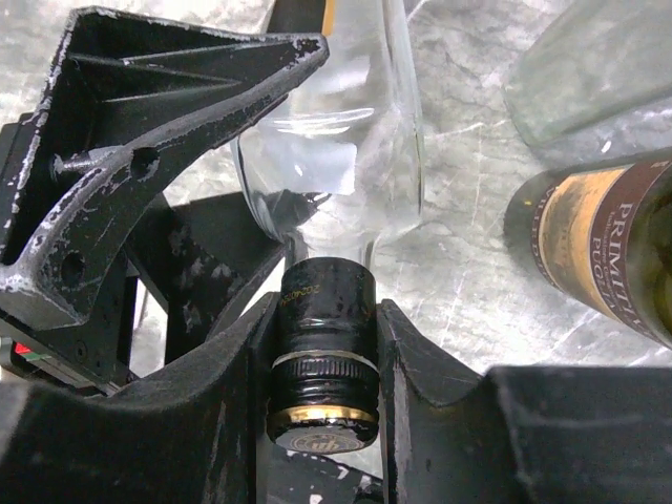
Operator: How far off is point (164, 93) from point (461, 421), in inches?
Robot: Around 5.3 inches.
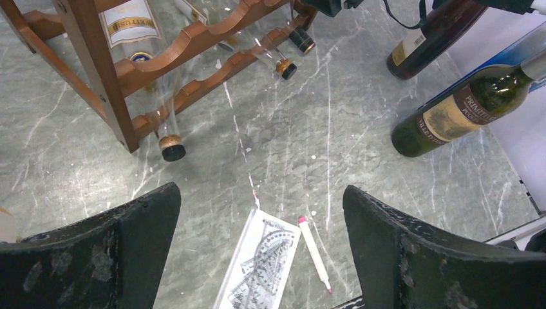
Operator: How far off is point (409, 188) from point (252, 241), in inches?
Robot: Around 12.1 inches.
